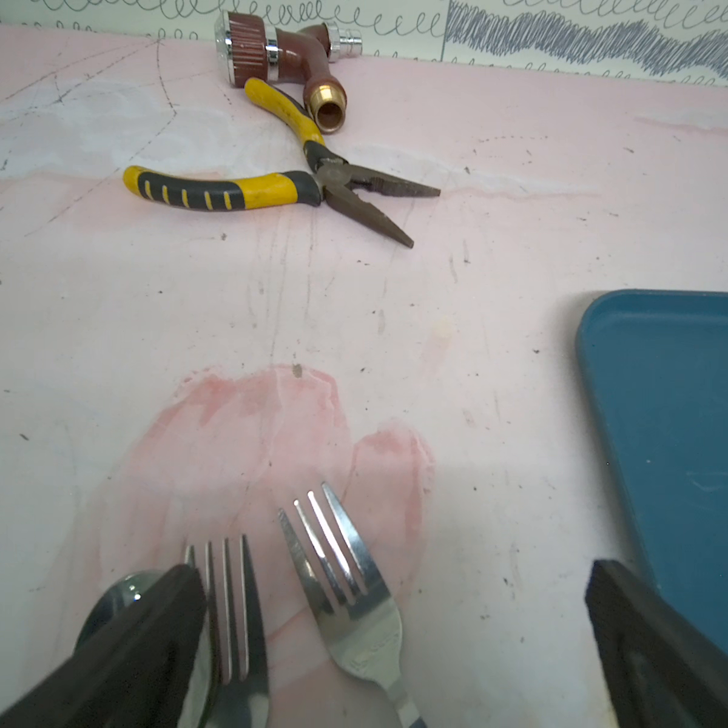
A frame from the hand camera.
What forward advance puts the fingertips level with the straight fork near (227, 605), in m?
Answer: 0.017 meters
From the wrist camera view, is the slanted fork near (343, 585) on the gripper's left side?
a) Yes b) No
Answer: a
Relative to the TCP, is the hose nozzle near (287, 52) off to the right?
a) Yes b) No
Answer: b
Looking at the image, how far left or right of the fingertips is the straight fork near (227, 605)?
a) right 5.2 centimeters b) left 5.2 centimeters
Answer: b
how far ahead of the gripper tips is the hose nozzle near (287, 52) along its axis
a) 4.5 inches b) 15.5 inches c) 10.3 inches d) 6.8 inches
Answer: c
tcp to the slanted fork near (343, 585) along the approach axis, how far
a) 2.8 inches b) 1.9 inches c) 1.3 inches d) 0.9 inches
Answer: d
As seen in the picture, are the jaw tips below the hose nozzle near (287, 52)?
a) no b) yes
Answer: b
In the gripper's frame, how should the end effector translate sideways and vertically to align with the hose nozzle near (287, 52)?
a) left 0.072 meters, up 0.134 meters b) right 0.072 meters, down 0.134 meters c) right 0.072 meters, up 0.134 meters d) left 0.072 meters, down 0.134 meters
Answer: a
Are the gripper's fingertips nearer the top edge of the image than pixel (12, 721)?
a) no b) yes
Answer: b
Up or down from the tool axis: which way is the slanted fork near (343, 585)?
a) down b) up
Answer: a
